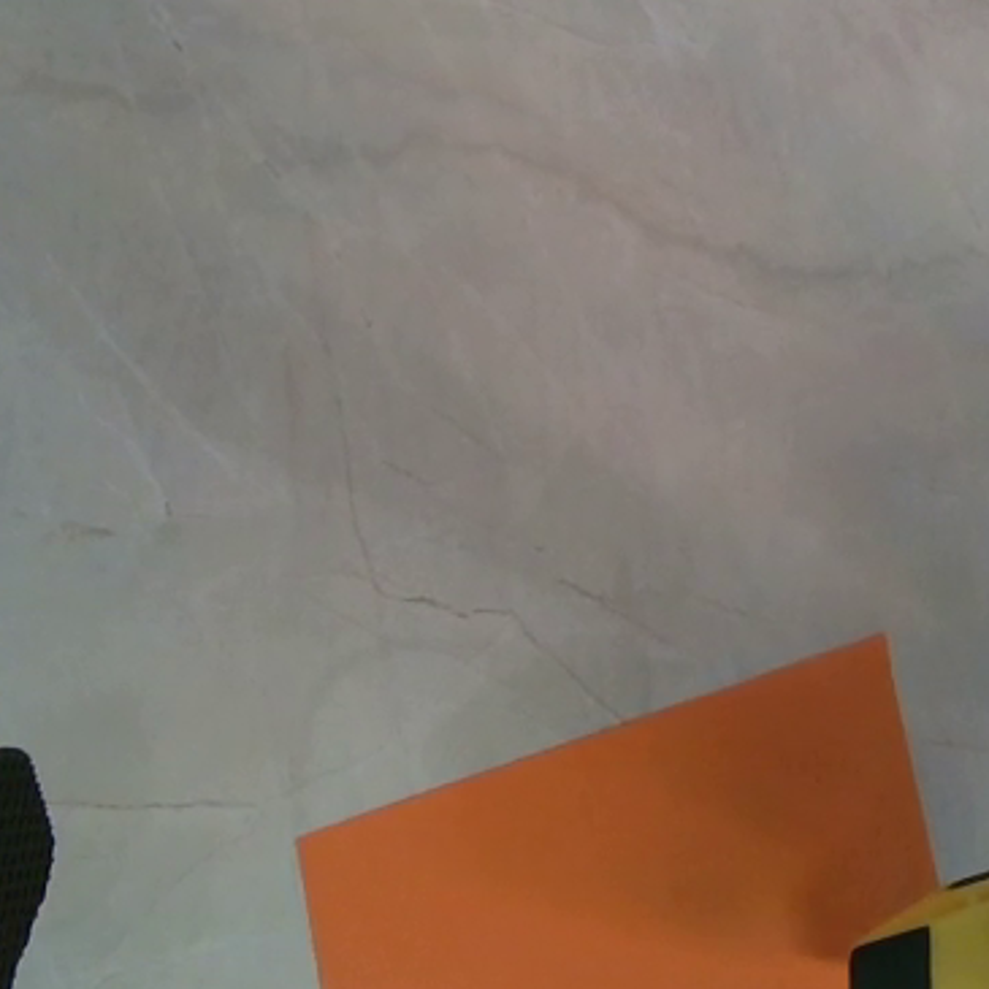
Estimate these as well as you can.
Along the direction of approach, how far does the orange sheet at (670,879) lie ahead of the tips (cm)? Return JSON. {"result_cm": 11.3}
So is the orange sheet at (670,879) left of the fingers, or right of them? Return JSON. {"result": "right"}
